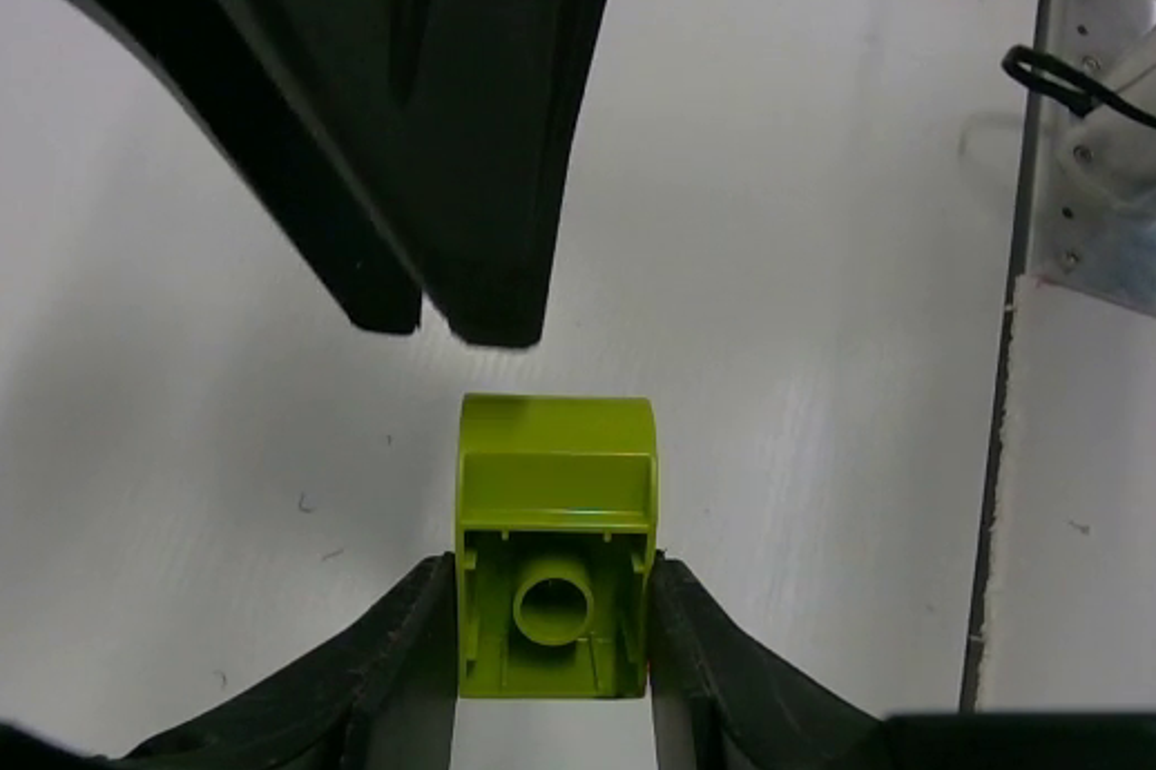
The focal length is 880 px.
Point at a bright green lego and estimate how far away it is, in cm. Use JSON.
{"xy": [556, 472], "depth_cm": 13.6}
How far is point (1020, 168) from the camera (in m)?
0.457
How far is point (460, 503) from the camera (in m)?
0.136
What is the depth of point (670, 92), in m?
0.427
